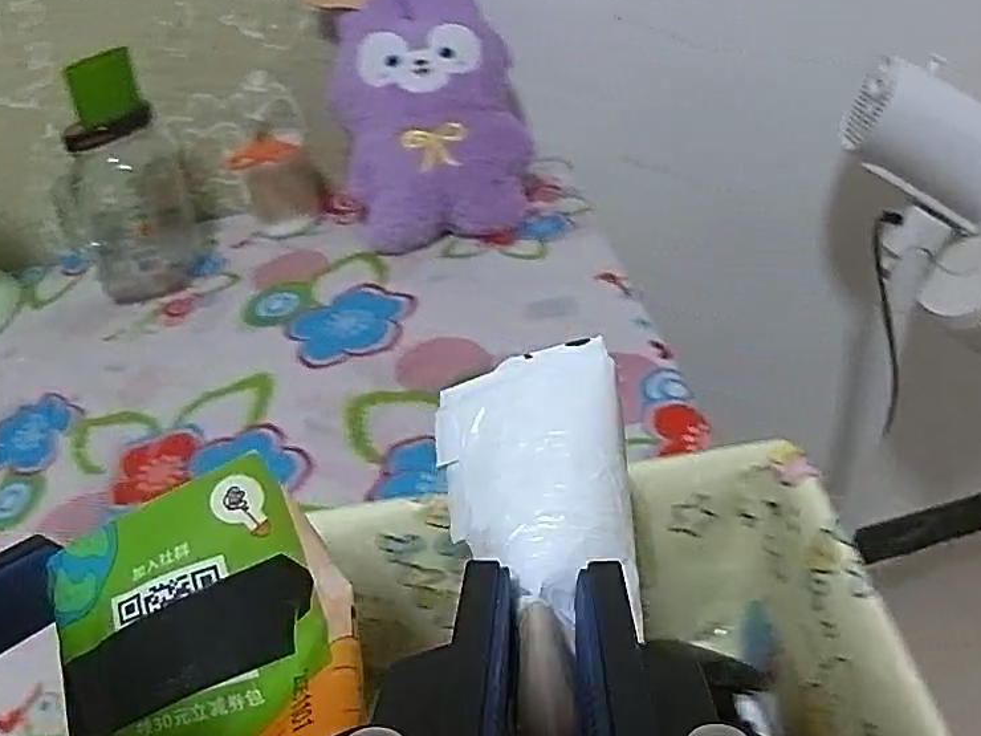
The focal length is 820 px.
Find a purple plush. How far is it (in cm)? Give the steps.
Position in the image: (422, 93)
Opposite edges: (348, 128), (512, 94)
Span in pixels = sqrt((512 - 348)**2 + (128 - 94)**2) = 167 px
Real span ~ 12.5 cm
Depth = focal length * real span / span in pixels = 820 * 12.5 / 167 = 61.4 cm
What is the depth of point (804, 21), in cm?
68.6
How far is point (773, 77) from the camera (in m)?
0.71
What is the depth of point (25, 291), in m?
0.63
